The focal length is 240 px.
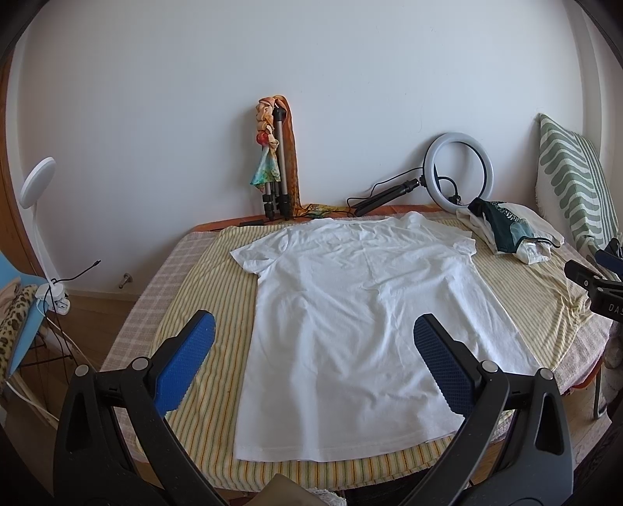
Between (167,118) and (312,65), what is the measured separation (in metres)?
0.425

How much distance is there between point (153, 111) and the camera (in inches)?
19.69

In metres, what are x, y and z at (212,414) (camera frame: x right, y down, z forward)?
(-0.113, 0.194, 0.207)

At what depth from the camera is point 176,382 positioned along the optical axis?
65mm

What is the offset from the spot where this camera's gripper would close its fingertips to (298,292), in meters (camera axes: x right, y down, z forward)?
(-0.019, 0.038, 0.239)

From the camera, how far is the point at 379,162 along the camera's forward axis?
2.030 feet

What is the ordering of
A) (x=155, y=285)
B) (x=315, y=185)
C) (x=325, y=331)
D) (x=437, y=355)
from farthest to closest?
1. (x=315, y=185)
2. (x=155, y=285)
3. (x=325, y=331)
4. (x=437, y=355)

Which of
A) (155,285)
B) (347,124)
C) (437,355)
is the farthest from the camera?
(347,124)

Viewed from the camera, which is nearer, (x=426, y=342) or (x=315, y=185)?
(x=426, y=342)

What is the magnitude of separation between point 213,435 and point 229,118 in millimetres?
658

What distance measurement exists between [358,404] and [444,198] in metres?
0.592

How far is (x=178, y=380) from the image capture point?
67 millimetres

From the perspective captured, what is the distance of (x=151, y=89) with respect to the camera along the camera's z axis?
46.2 cm

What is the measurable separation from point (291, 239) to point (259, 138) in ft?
0.815

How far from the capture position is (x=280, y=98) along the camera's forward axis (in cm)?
49.6

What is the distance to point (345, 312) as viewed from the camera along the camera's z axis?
13.04 inches

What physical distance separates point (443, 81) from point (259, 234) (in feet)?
2.207

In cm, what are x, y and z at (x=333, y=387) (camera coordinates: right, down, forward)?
(2.5, 15.8, 23.3)

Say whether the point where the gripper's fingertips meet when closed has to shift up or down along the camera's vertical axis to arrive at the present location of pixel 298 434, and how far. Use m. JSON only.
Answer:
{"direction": "down", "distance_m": 0.152}

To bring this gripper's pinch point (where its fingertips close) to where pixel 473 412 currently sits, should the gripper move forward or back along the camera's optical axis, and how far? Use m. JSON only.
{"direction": "back", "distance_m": 0.088}

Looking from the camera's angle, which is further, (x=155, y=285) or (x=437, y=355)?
(x=155, y=285)

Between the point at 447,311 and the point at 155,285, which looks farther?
the point at 155,285

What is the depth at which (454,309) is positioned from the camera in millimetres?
304

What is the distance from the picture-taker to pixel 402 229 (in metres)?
0.510

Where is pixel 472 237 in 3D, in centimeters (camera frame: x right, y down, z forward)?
(39.2, -2.1, 48.7)

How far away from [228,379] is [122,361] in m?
0.202

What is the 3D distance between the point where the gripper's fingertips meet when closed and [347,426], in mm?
165
